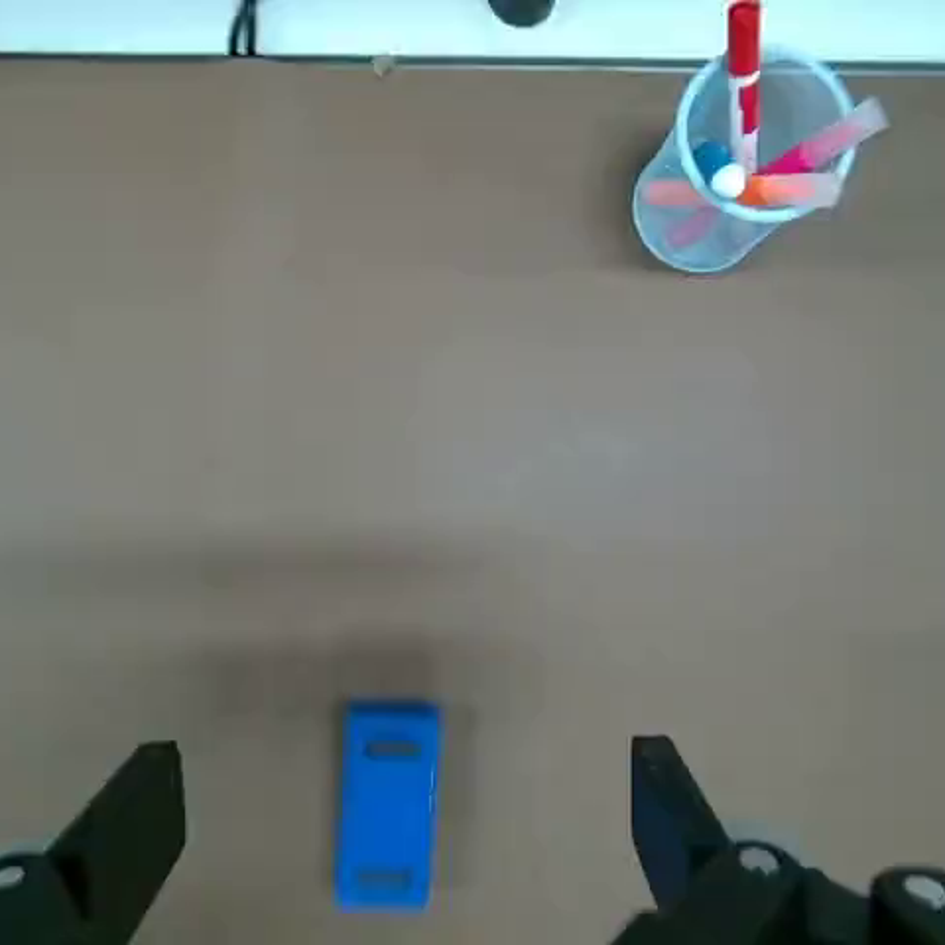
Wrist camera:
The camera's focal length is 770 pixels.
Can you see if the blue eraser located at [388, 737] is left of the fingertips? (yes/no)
yes
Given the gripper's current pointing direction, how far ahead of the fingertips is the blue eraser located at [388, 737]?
10 in
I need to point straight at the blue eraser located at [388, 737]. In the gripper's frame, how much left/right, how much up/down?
1 in left, then 5 in down
